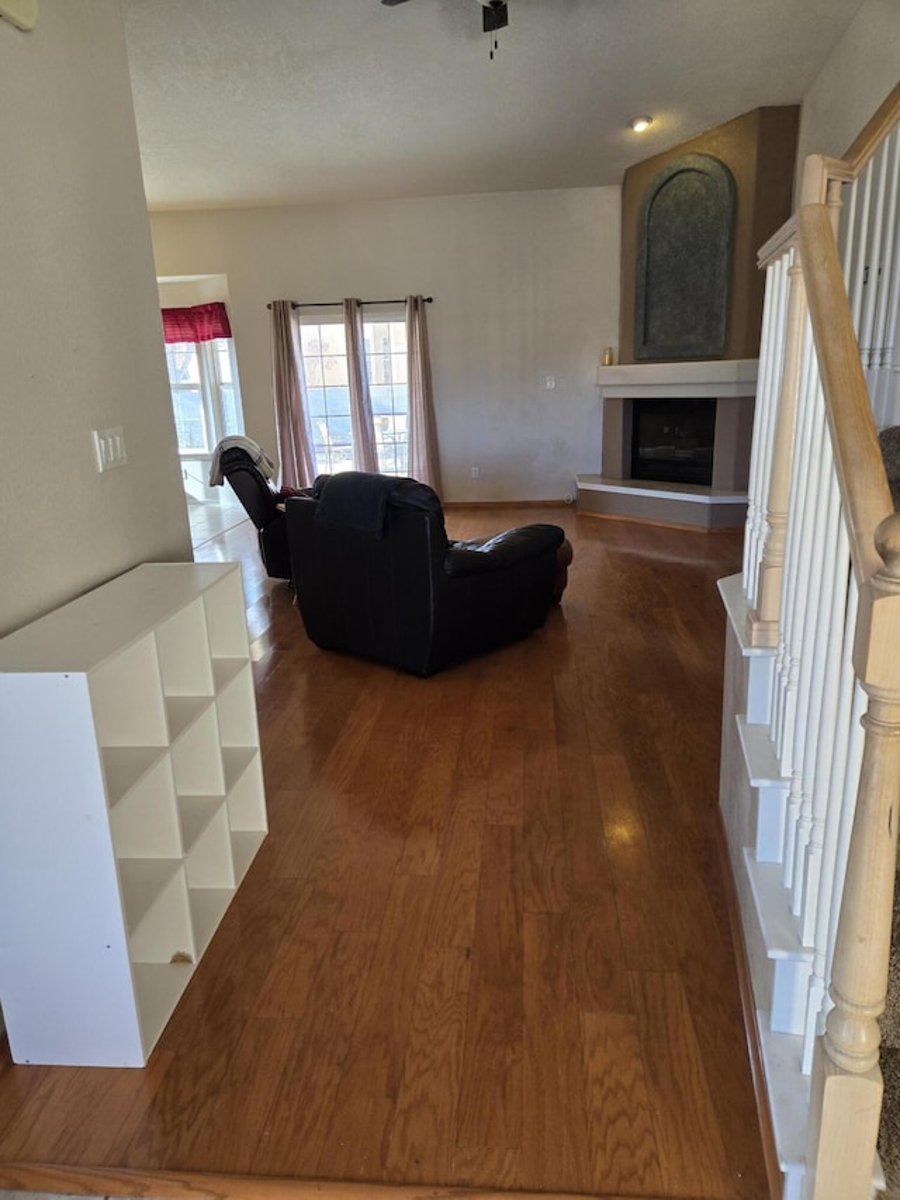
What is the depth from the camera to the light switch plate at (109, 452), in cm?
209.4
